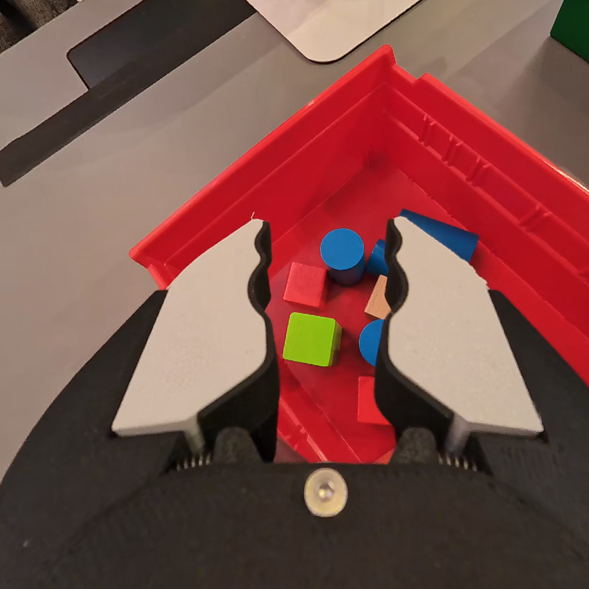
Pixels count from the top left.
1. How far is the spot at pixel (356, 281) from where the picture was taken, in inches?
10.7 in
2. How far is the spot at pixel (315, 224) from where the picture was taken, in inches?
11.8 in
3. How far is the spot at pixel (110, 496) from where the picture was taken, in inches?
2.3 in
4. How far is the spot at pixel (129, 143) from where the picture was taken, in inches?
14.3 in
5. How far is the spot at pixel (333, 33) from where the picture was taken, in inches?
13.0 in
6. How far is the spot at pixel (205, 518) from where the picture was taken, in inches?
2.0 in
